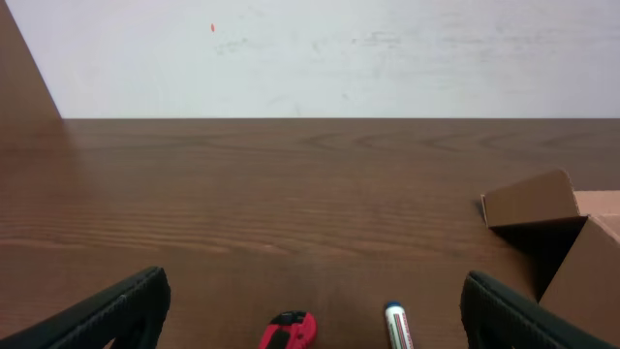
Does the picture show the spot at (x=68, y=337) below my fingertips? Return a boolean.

True

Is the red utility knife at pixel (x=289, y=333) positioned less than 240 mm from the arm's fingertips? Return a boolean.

True

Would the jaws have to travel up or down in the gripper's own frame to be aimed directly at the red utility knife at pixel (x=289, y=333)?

Down

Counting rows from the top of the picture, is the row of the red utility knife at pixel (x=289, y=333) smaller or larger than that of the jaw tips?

Larger

